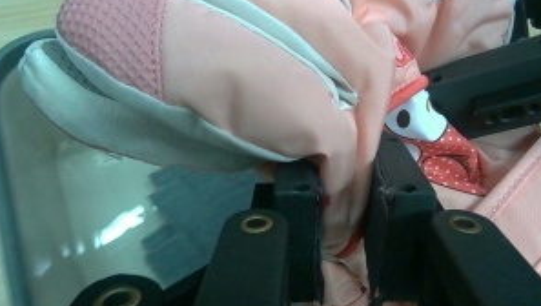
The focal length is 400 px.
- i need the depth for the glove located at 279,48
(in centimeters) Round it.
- 7 centimeters
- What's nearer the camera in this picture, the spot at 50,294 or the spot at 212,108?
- the spot at 212,108
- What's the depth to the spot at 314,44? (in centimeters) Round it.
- 8 centimeters
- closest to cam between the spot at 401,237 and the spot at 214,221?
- the spot at 401,237
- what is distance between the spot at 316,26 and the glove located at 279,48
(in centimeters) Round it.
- 1 centimeter
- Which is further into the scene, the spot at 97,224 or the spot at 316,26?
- the spot at 97,224
